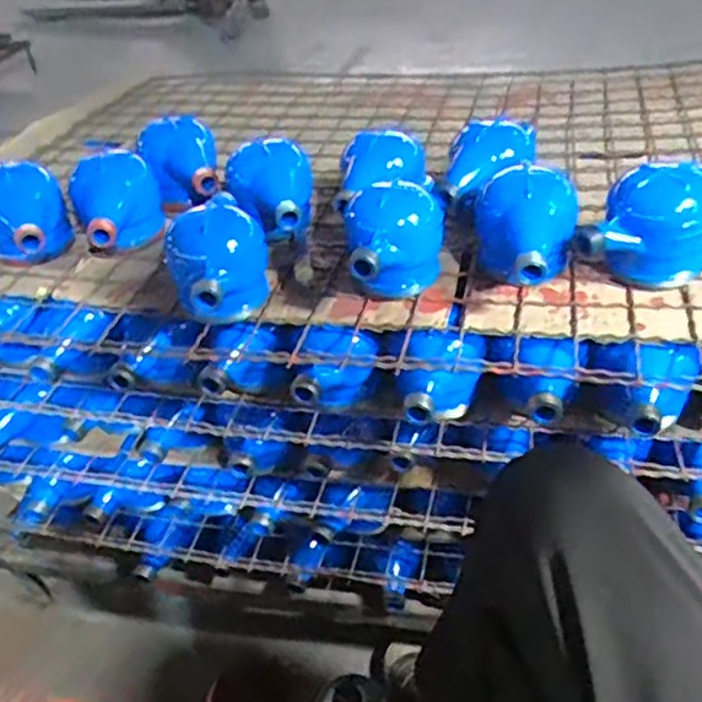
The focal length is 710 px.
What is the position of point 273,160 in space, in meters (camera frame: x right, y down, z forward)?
(-0.076, -0.186, 0.691)

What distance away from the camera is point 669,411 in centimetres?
57.0

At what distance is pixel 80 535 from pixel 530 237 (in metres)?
0.577

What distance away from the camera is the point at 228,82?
1132mm

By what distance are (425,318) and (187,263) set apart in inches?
7.89

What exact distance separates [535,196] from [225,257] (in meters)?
0.257

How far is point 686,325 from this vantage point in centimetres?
54.2

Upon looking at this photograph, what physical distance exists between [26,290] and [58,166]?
0.276 meters

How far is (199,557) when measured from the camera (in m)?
0.768

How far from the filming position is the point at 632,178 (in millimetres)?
571

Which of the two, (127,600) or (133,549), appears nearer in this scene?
(133,549)

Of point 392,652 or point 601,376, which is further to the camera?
point 392,652

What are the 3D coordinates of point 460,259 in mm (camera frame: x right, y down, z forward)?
(103, -86, 666)

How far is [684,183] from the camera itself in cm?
54.8

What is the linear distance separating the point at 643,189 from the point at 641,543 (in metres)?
0.293

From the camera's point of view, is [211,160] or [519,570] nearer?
[519,570]

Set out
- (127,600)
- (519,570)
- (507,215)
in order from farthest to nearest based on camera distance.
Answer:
(127,600) → (507,215) → (519,570)

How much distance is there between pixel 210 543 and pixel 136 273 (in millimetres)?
318

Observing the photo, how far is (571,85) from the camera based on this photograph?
3.291ft

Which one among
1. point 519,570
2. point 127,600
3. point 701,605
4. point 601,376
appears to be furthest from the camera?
point 127,600

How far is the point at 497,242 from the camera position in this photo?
1.955ft

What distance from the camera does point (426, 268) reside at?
2.007 ft

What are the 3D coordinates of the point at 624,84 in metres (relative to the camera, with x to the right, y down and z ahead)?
(0.373, -0.365, 0.967)
